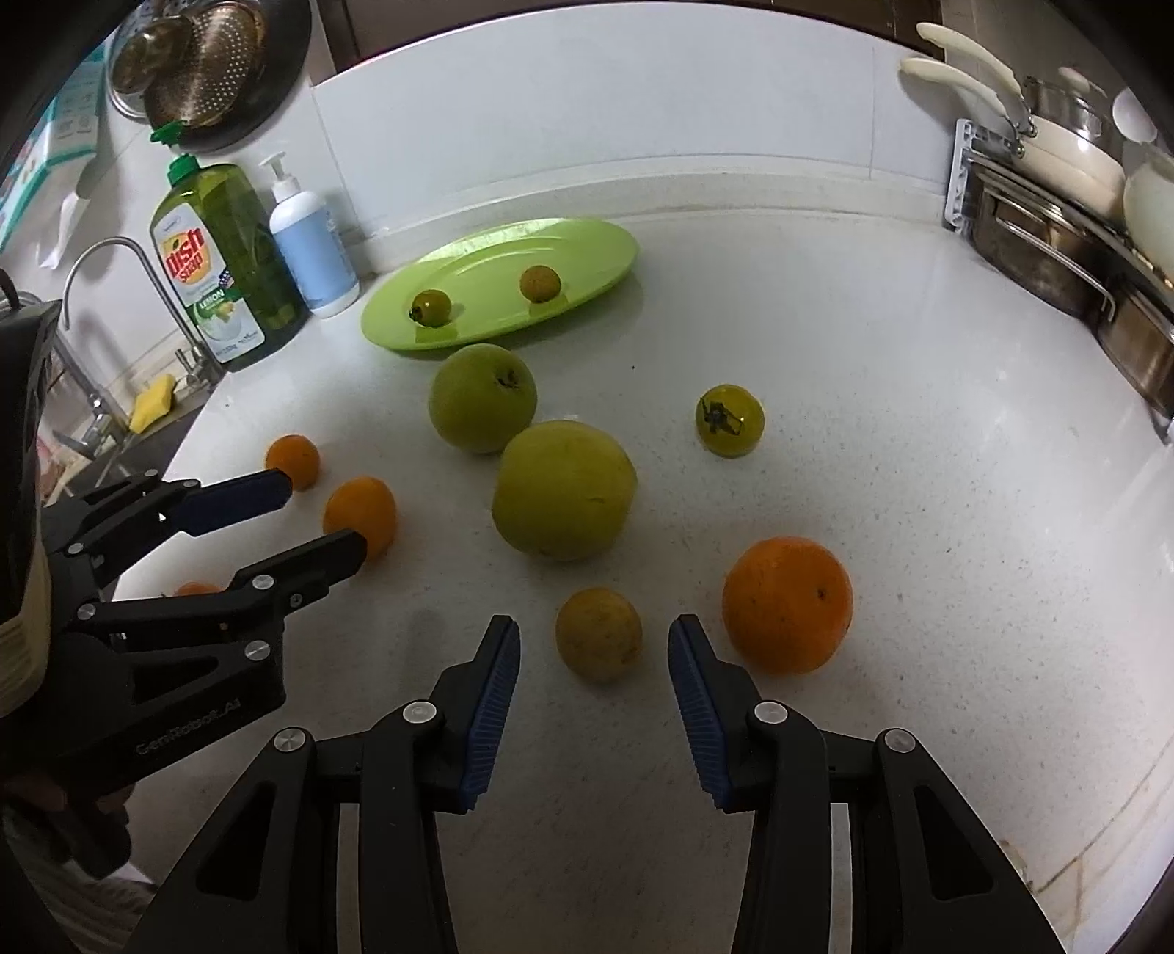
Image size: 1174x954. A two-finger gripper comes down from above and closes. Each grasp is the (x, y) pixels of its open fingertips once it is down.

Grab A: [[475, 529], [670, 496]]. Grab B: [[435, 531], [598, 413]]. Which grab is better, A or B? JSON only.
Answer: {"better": "A", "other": "slips"}

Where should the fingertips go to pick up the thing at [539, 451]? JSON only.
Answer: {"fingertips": [[475, 543], [666, 486]]}

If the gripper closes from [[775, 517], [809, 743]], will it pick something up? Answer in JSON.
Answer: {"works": true}

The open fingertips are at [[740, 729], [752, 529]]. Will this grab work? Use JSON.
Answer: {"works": true}

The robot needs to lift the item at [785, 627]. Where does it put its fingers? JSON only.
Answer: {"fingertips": [[699, 575], [857, 668]]}

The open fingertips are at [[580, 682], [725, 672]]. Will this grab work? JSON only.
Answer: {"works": false, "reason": "finger_hits_object"}

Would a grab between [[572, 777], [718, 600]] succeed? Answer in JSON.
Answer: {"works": false, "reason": "slips"}

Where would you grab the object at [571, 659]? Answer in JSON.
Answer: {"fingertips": [[533, 668], [671, 617]]}

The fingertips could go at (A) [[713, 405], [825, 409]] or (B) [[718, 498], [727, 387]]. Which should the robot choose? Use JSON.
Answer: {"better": "B", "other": "finger_hits_object"}

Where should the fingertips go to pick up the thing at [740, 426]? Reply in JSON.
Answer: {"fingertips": [[669, 429], [785, 444]]}

